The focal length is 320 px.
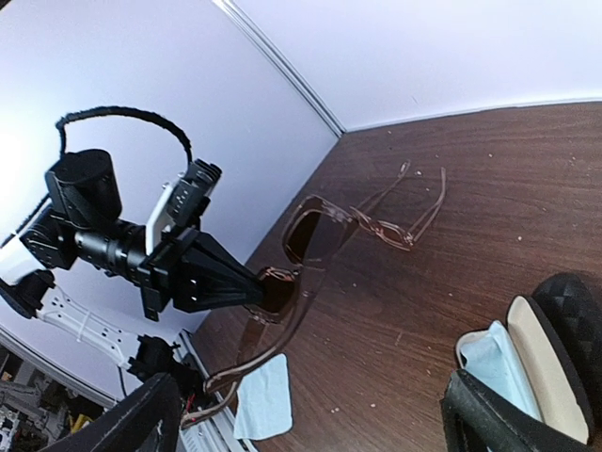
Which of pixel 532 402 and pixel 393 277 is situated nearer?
pixel 532 402

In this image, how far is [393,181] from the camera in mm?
589

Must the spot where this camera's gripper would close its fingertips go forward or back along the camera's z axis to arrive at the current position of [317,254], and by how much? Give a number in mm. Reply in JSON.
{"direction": "forward", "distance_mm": 162}

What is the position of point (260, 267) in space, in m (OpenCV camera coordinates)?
(-0.104, 0.101, 0.715)

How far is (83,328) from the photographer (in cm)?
43.1

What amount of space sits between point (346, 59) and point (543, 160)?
0.510m

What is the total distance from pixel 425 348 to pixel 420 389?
0.049 metres

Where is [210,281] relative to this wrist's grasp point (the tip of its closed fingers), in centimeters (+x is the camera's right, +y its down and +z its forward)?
(-9.1, -0.1, 19.4)

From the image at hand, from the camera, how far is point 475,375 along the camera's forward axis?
0.809ft

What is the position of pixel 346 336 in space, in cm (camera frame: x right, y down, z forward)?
(5.7, 15.7, 42.4)

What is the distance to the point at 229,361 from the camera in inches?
21.80

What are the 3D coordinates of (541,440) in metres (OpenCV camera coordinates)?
(0.053, 0.049, 0.046)

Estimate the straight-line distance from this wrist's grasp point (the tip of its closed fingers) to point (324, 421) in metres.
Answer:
0.323

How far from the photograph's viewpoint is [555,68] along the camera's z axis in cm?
38.0

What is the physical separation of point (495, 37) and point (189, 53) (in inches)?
27.32

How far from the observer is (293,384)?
42.3cm

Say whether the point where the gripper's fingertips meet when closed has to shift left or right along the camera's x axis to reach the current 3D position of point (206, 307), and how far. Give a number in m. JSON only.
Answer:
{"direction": "left", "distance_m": 0.096}

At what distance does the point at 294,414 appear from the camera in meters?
0.383

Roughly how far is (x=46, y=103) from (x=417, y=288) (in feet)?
2.718

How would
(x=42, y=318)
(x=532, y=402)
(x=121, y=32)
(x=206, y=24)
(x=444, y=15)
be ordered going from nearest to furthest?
(x=532, y=402) < (x=42, y=318) < (x=444, y=15) < (x=121, y=32) < (x=206, y=24)

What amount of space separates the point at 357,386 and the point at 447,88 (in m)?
0.582

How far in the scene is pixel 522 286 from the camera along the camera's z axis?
0.965 feet

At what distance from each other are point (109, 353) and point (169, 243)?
1.136ft

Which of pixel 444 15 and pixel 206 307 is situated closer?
pixel 206 307

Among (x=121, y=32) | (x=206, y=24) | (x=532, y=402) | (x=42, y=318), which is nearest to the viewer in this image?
(x=532, y=402)

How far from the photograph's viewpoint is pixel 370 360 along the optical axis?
0.372 m

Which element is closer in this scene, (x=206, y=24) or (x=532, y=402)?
(x=532, y=402)
